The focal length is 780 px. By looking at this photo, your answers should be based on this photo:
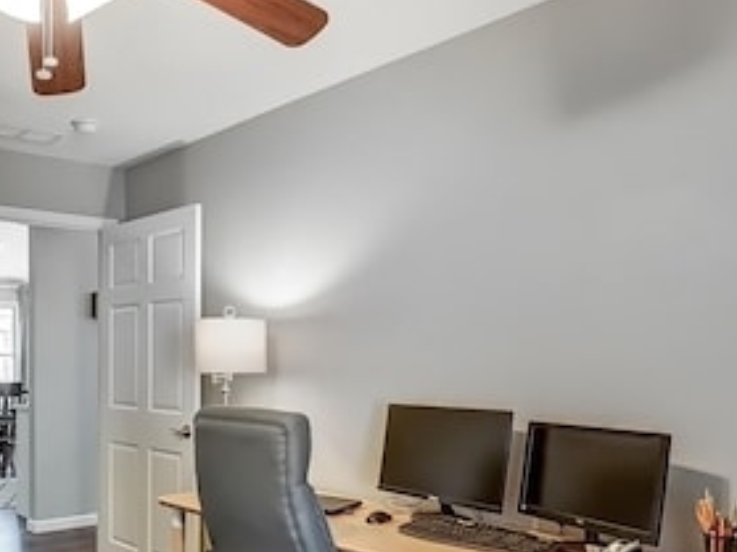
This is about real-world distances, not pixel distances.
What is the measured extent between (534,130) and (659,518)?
1.29m

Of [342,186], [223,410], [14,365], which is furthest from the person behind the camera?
[14,365]

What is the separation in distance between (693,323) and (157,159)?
9.26ft

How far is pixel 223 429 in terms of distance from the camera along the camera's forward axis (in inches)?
89.5

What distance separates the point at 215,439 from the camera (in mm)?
2303

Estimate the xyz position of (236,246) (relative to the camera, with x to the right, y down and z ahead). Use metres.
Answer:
(-0.65, -0.14, 3.78)

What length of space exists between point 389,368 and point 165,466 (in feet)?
4.49

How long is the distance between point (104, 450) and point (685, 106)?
314cm

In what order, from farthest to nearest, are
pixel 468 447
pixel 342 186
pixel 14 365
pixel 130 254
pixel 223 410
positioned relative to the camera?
pixel 14 365
pixel 130 254
pixel 342 186
pixel 468 447
pixel 223 410

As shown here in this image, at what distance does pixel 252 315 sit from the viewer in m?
3.68

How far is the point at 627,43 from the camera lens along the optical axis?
2.66 metres

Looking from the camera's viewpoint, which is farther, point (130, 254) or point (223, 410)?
point (130, 254)

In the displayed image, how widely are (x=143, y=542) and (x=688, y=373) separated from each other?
270 cm

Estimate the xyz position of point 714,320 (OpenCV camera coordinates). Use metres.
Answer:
(0.90, 0.14, 2.42)

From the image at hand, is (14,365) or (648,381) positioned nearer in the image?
(648,381)

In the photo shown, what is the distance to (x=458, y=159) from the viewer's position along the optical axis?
9.95 ft

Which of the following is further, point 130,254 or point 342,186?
point 130,254

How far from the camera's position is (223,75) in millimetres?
3160

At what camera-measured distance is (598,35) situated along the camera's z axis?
8.93 feet

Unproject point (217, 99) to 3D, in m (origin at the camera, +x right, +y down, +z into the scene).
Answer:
(-0.67, -0.76, 3.43)

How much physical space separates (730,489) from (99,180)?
337cm

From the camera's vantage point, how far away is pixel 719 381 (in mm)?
2396

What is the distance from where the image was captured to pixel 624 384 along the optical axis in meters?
2.57
